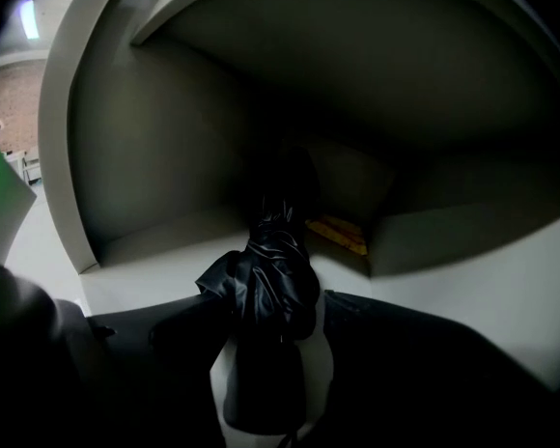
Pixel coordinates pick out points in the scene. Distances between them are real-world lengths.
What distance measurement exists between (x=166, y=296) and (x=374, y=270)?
274mm

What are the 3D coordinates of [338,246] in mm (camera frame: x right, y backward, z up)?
(113, -270, -44)

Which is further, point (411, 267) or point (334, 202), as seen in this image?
point (334, 202)

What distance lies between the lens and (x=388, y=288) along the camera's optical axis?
152 mm

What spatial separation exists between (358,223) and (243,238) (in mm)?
274

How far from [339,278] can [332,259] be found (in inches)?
1.61

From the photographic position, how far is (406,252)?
148mm

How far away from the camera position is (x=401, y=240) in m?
0.172

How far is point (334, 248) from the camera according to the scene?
0.261 m

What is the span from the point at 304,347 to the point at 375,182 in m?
0.332

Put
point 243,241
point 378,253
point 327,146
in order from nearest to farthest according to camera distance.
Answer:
point 243,241 → point 378,253 → point 327,146

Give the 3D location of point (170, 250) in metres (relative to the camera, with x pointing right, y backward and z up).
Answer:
(-0.120, -0.137, -0.030)

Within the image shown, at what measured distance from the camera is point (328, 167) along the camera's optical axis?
0.317 m

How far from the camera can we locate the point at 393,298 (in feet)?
0.439

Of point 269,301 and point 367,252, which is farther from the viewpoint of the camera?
point 367,252

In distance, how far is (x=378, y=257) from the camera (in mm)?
215

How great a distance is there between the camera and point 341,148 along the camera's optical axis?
295 millimetres
